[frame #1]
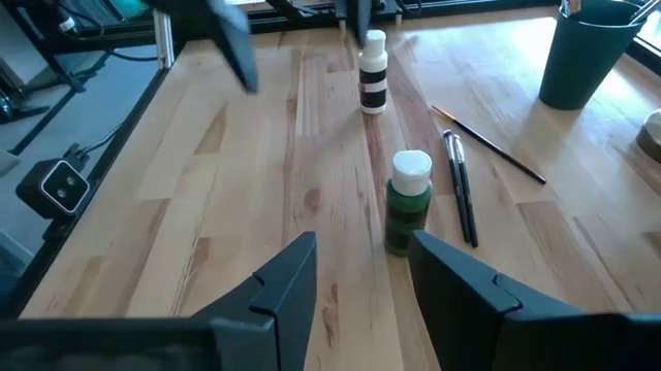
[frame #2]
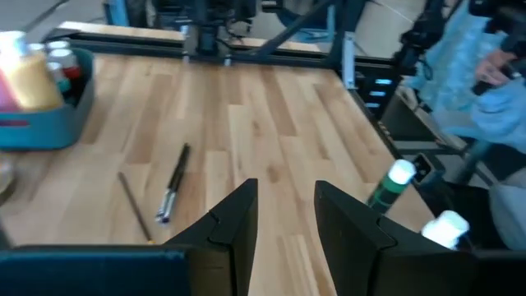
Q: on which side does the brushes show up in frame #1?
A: Right.
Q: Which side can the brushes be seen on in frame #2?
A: Left.
